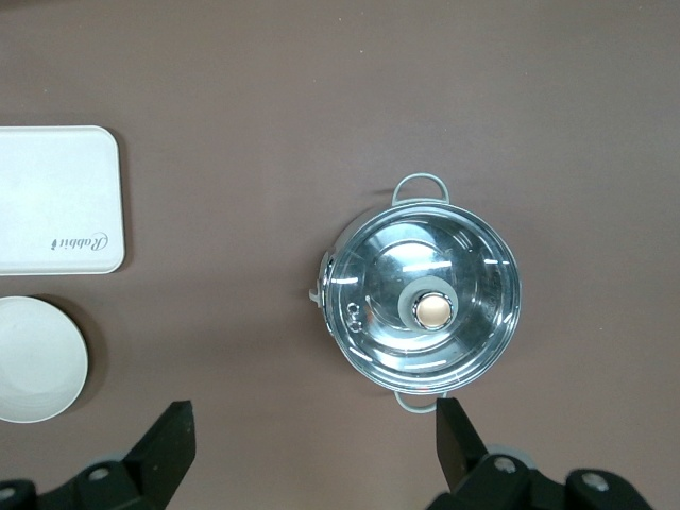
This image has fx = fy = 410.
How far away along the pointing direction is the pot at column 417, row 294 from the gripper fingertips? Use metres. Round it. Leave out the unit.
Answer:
0.30
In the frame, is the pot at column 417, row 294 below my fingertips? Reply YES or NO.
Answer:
NO
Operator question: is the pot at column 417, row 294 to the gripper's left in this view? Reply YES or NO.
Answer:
NO
